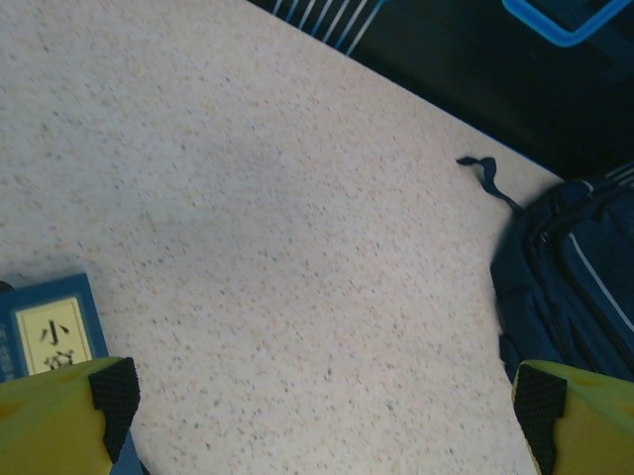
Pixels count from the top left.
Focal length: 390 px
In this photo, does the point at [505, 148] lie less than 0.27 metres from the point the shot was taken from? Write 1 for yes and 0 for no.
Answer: 0
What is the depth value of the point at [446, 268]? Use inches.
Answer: 17.1 inches
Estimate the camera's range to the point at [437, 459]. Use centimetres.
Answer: 33.1 centimetres
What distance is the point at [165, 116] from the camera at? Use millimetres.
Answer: 350 millimetres
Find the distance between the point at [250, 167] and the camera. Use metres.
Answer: 0.368 metres
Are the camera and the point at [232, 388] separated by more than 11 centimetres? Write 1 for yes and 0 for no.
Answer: 1
